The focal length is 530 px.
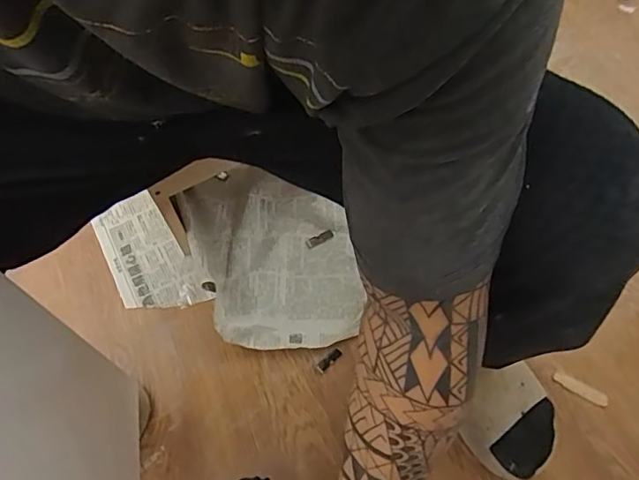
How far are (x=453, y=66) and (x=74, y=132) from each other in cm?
37.0

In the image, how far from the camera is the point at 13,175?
44.4 cm

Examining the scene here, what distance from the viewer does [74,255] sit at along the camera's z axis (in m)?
0.857

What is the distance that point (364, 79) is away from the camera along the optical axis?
0.208m

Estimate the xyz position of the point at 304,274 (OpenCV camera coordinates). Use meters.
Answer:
(-0.024, 0.054, 0.830)

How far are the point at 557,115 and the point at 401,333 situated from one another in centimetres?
17.1

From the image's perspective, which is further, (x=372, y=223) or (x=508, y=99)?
(x=372, y=223)

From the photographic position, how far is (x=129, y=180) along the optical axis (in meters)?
0.471

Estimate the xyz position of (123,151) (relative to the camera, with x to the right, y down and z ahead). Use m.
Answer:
(-0.172, -0.078, 0.467)

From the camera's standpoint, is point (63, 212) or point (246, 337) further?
point (246, 337)

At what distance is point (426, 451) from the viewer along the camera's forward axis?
15.11 inches

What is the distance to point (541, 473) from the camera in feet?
2.245

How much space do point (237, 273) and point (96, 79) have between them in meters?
0.538

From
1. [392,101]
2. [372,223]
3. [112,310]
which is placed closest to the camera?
[392,101]

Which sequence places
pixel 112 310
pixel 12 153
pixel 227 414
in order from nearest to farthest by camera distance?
pixel 12 153 < pixel 227 414 < pixel 112 310

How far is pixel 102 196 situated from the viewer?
1.538ft

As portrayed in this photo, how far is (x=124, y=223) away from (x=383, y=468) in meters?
0.650

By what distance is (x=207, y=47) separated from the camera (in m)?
0.255

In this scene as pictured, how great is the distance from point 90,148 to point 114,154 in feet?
0.066

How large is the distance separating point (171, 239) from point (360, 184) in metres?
0.645

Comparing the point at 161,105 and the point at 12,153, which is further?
the point at 12,153

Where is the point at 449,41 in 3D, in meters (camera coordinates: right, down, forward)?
(0.045, -0.069, 0.184)

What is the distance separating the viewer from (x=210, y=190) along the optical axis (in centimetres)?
90.6
